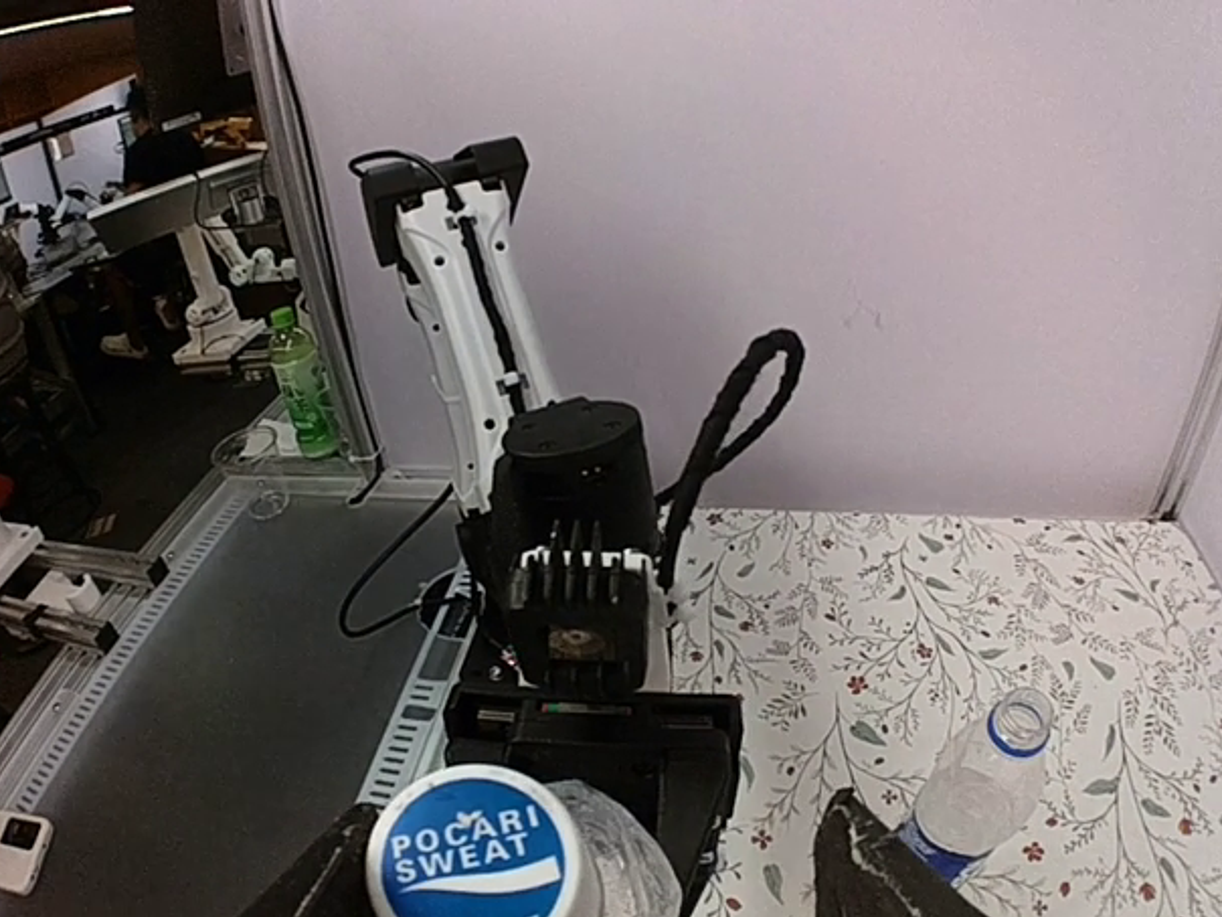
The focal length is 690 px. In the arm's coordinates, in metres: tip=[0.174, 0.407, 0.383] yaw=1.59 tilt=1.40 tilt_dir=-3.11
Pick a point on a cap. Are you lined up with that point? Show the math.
Cap: at (478, 869)
Spot straight below the gripper: below the image
Error right in the image ≈ -0.015 m
Error up in the image ≈ -0.011 m (measured in the arm's xy plane; from this camera angle, the point appears above the landing spot)
Image right, in the arm's axes = (cos(yaw), sin(yaw)) = (cos(1.59), sin(1.59)) = (-0.019, 1.000)
Image up, in the arm's axes = (-sin(yaw), cos(yaw)) = (-1.000, -0.019)
Move = error right × image right + error up × image up = -0.015 × (-0.019, 1.000) + (-0.011) × (-1.000, -0.019) = (0.011, -0.015) m
Target = tip + move = (0.174, 0.407) + (0.011, -0.015) = (0.185, 0.392) m
Distance to move = √(0.011² + (-0.015)²) = 0.019 m
Lined up (within 0.02 m)? 0.019 < 0.02, so yes
